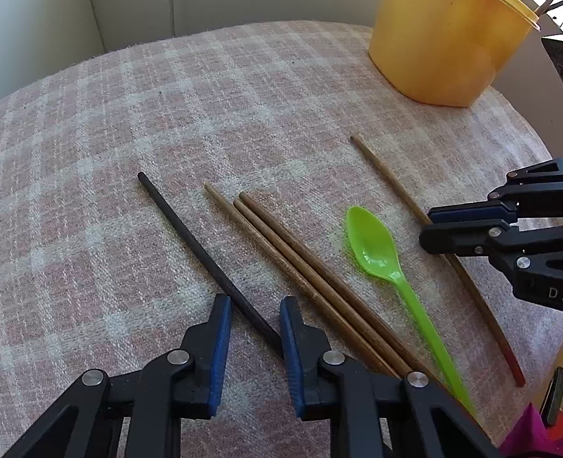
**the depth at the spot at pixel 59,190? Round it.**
It's 11 cm away.

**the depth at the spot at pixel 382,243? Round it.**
It's 13 cm away.

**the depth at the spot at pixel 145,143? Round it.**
It's 13 cm away.

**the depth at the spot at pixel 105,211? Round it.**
It's 11 cm away.

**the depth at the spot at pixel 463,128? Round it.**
It's 19 cm away.

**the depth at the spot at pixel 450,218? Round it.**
It's 13 cm away.

